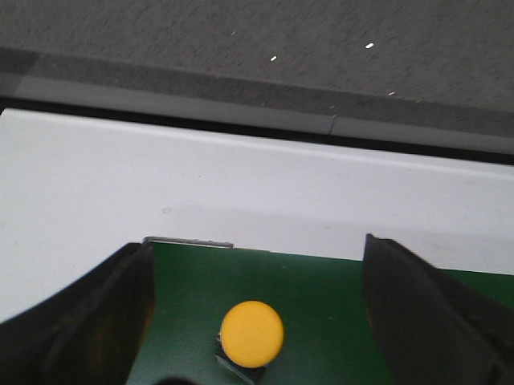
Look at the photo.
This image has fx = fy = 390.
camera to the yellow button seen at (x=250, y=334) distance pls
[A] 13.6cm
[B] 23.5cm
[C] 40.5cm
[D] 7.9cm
[B]
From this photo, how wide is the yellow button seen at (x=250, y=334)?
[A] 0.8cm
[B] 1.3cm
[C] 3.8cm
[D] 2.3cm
[C]
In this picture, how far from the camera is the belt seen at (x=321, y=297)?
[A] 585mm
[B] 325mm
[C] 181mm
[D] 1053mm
[B]
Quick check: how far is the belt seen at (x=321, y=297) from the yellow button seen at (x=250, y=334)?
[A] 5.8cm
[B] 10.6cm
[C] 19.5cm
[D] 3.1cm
[B]
